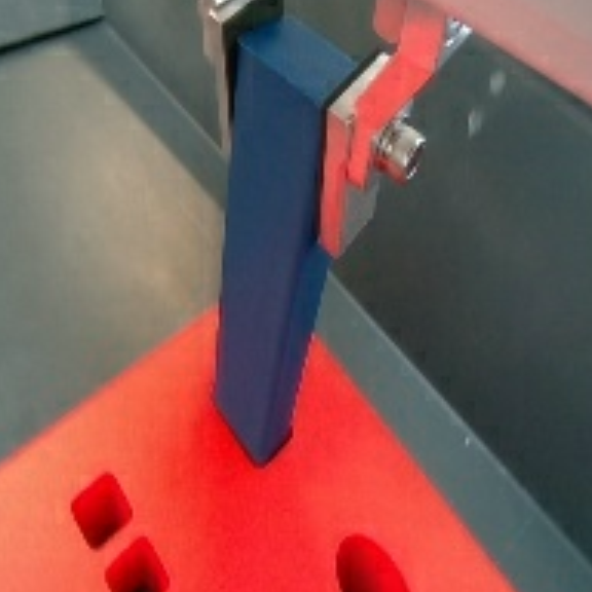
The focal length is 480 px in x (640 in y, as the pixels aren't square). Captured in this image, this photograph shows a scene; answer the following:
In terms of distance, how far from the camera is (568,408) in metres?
0.27

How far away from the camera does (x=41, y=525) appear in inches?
7.12

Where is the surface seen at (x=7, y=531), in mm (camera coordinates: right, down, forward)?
(-109, 67, 177)

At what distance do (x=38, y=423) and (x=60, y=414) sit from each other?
0.035ft

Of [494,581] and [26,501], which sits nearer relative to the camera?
[26,501]

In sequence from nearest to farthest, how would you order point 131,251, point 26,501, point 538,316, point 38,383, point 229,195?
1. point 229,195
2. point 26,501
3. point 38,383
4. point 538,316
5. point 131,251

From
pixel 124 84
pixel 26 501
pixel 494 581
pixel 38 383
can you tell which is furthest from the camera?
pixel 124 84

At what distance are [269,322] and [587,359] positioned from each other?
7.51 inches

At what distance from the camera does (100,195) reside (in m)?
0.33

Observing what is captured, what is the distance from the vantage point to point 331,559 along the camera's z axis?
7.97 inches

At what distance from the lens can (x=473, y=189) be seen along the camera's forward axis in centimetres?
27.9

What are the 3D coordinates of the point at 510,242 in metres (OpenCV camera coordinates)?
(0.119, -0.023, 0.273)

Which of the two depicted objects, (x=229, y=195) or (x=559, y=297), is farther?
(x=559, y=297)

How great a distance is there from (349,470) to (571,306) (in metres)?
0.14

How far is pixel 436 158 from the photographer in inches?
11.29

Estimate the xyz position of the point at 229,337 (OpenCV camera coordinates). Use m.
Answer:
(-0.026, 0.012, 0.188)

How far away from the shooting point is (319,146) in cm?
12.5

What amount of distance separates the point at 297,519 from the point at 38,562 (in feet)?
0.33

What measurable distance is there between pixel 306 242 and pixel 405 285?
0.18 meters

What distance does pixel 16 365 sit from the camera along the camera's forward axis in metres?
0.25

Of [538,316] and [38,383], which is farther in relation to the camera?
[538,316]

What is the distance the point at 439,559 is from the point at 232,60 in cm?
17.5

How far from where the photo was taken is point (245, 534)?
0.20 m
